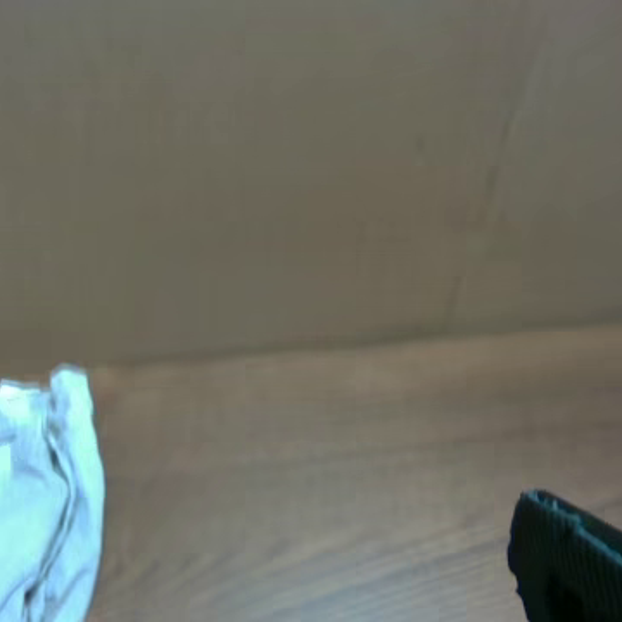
how far to the beige shorts at <0, 501> from the fingertips
In centimetres, please. Roughly is fine. Number only. Answer: 45
